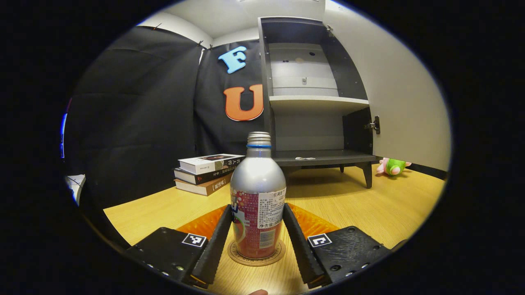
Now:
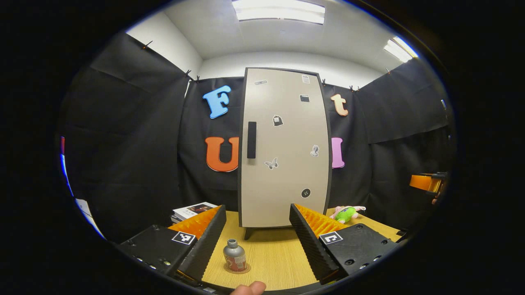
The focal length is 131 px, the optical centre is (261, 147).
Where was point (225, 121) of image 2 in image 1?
[244, 73]
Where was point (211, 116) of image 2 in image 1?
[229, 71]
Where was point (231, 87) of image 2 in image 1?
[246, 46]
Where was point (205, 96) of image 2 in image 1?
[220, 57]
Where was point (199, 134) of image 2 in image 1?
[216, 89]
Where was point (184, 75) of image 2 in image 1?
[197, 45]
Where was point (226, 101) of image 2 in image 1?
[243, 58]
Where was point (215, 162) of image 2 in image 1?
[235, 111]
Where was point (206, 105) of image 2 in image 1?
[223, 64]
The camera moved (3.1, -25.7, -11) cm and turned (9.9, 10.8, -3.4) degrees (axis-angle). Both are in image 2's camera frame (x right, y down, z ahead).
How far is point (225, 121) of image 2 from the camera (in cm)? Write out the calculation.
In image 1: (244, 73)
Lens distortion: too large to triangulate
Estimated depth ~ 102.5 cm
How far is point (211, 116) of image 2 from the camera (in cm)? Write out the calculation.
In image 1: (229, 71)
Lens distortion: too large to triangulate
Estimated depth ~ 102.7 cm
